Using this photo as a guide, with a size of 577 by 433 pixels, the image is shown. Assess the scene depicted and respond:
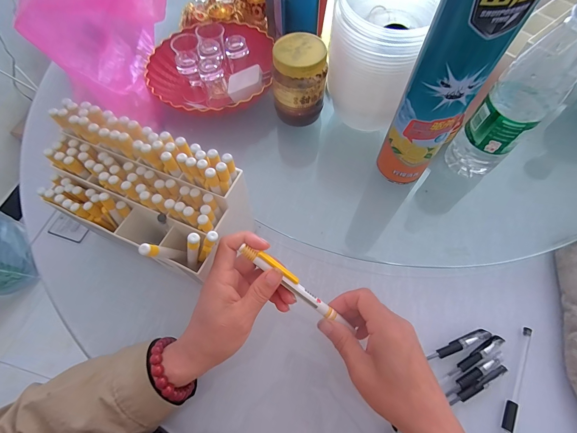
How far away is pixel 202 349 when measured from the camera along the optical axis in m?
0.244

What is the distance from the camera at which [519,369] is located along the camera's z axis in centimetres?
30.8

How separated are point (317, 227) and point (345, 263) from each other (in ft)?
0.613

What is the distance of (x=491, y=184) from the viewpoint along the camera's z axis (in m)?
0.686

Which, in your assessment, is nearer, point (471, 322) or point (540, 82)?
point (540, 82)

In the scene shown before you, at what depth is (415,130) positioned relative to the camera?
1.002ft

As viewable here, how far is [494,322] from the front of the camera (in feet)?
1.100

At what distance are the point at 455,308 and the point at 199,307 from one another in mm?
298

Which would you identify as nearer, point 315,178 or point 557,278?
point 557,278

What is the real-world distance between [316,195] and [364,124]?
168 millimetres

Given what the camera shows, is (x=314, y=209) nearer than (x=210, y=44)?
No

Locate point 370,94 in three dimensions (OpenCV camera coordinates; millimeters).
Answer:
(107, -160, 373)

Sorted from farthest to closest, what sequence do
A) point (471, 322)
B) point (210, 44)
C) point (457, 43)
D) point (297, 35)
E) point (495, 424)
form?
point (210, 44), point (297, 35), point (471, 322), point (495, 424), point (457, 43)

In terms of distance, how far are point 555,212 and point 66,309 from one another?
0.872 metres

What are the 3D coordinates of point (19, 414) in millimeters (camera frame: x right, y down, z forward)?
(-234, 172, 248)

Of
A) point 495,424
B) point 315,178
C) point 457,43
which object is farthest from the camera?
point 315,178

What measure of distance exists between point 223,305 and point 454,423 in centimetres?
20.4

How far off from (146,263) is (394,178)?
0.350 metres

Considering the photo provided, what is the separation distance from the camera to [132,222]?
30.9cm

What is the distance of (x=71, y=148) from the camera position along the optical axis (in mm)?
294

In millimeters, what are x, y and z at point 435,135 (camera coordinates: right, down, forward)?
(155, -86, 302)

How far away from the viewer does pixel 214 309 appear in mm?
246

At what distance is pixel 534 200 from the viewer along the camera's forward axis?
63.2 cm
